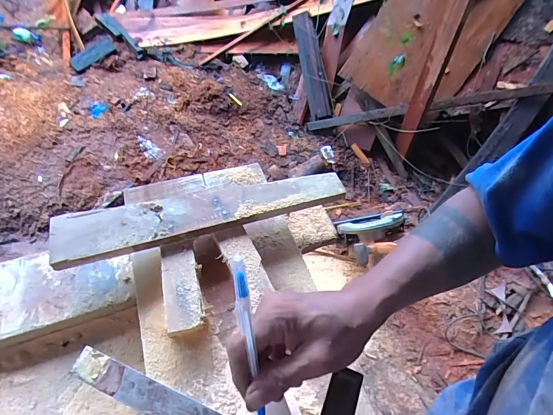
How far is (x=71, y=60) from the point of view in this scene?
2154 millimetres

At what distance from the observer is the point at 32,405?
15.94 inches

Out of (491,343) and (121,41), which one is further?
(121,41)

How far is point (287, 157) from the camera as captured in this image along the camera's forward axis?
1.705 meters

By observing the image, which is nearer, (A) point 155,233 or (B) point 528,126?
(A) point 155,233

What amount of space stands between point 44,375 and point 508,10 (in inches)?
85.22

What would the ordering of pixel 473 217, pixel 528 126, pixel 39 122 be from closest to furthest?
pixel 473 217, pixel 528 126, pixel 39 122

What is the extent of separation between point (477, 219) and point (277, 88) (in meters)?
1.699

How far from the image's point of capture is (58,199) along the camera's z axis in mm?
1569

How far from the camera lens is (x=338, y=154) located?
1697mm

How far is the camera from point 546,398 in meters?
0.250

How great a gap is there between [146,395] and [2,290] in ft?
1.004

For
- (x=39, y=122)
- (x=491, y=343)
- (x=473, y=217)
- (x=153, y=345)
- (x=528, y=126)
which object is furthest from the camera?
(x=39, y=122)

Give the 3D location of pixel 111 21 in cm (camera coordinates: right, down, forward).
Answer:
(-111.1, -125.5, 231.7)

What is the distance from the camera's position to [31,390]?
41.4 centimetres

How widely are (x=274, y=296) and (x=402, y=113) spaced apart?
1552mm

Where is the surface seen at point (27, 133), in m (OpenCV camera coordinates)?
(-1.221, -0.363, 1.688)

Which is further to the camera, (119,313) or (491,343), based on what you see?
(491,343)

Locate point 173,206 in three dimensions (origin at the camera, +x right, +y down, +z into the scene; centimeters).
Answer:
(-14.2, -0.1, 47.3)

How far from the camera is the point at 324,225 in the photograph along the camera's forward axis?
1.888 feet

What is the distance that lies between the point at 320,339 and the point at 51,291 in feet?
1.293

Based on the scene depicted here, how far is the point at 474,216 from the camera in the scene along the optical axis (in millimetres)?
348

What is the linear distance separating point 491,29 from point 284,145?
1.093m
